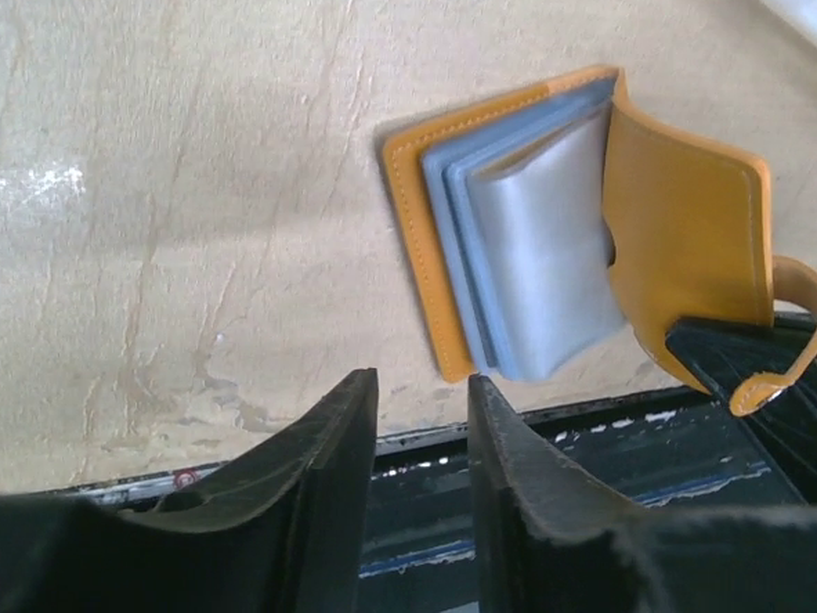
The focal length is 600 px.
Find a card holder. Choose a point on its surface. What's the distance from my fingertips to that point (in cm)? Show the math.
Where the fingertips would meet: pixel (420, 384), depth ≈ 14.8 cm
Card holder: pixel (543, 180), depth ≈ 19.5 cm
Ahead = object depth − fingertip depth = 19.5 − 14.8 = 4.7 cm
Right of the fingertips ≈ 3.8 cm
Down from the fingertips ≈ -5.9 cm
Total distance = √(ahead² + right² + down²) = √(4.7² + 3.8² + (-5.9)²) = 8.4 cm
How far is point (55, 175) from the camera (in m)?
0.156
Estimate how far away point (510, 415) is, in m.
0.110
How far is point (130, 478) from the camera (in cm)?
21.3
